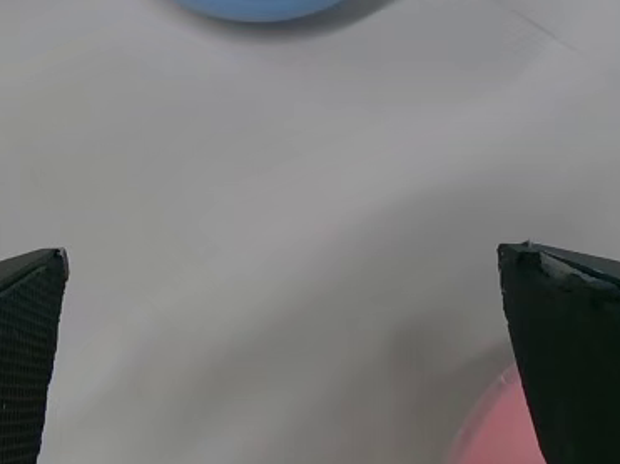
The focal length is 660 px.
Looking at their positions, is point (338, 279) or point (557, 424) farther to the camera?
point (338, 279)

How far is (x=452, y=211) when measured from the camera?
0.794 ft

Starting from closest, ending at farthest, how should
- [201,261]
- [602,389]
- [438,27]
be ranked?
[602,389] → [201,261] → [438,27]

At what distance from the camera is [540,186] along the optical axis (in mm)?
255

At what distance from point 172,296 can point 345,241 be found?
62 millimetres

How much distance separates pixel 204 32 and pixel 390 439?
173mm

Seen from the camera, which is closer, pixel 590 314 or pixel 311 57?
pixel 590 314

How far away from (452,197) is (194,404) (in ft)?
0.387

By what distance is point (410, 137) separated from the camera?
257mm

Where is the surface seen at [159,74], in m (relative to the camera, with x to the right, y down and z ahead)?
(-0.059, -0.062, 0.253)

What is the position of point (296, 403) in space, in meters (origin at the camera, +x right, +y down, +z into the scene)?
(-0.004, 0.050, 0.198)

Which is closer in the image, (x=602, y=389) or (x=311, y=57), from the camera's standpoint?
(x=602, y=389)

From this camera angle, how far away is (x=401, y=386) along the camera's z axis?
0.675 feet

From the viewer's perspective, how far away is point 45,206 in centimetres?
21.5

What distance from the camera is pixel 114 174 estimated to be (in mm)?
227

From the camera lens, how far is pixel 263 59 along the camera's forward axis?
265 mm

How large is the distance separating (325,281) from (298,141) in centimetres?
5.8

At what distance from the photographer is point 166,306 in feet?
0.673

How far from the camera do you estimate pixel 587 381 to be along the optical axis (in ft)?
0.266

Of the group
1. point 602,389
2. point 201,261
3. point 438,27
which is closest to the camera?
point 602,389

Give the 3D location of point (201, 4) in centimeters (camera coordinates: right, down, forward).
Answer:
(-4.0, -8.4, 23.7)

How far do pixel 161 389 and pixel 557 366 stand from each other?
13.0 centimetres

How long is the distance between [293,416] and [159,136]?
111 millimetres
